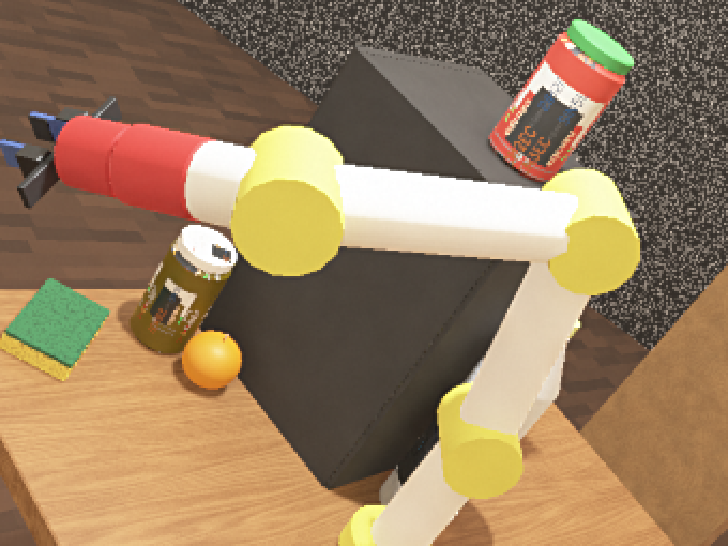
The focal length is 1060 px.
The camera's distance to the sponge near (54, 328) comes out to 1117 mm.
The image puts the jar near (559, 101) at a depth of 1040 mm.
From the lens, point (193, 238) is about 1167 mm away.
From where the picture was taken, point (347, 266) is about 1139 mm away.
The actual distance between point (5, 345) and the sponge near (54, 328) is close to 52 mm.
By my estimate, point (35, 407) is 1053 mm from the camera.
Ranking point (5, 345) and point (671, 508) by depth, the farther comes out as point (671, 508).
